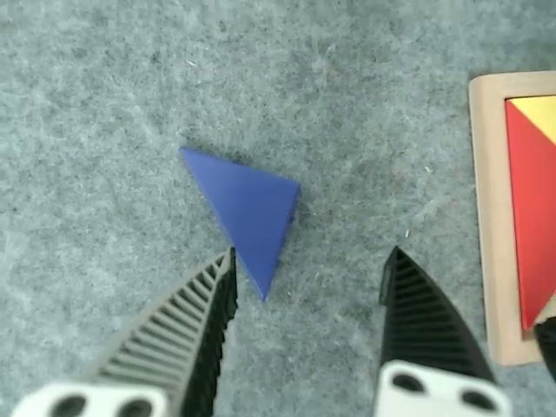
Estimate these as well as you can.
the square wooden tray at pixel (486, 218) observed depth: 166 mm
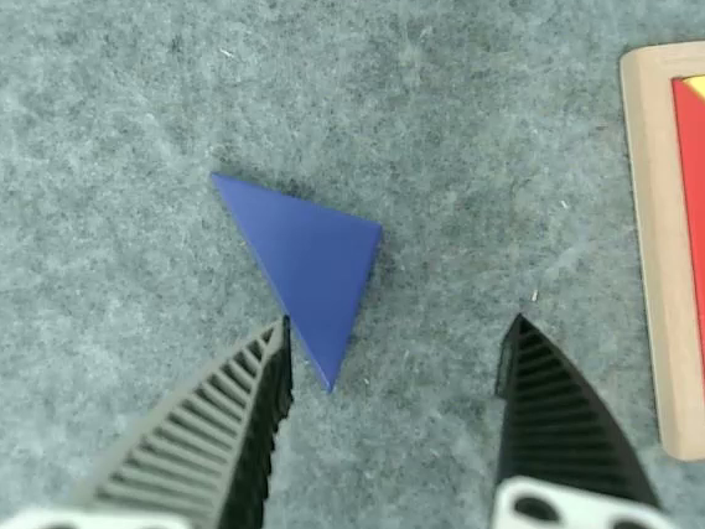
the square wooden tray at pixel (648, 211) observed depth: 166 mm
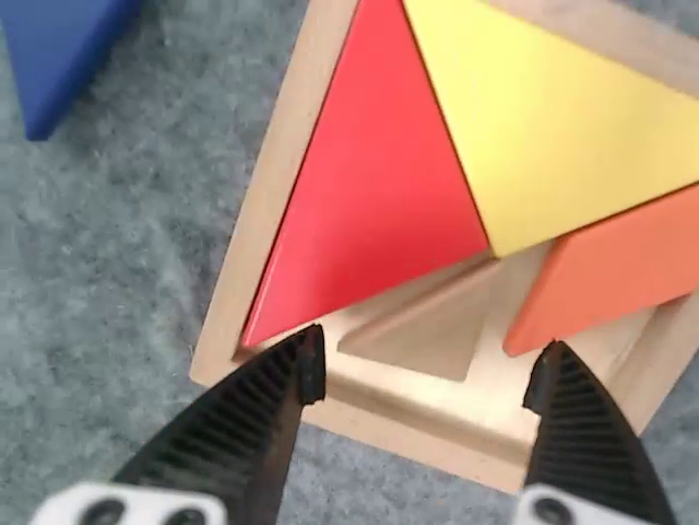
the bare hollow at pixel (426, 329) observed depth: 131 mm
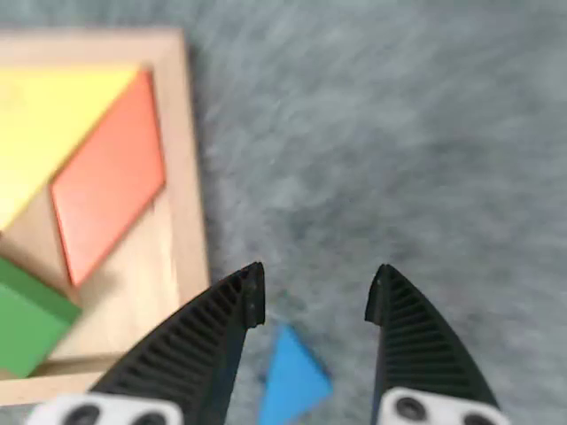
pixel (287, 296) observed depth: 148 mm
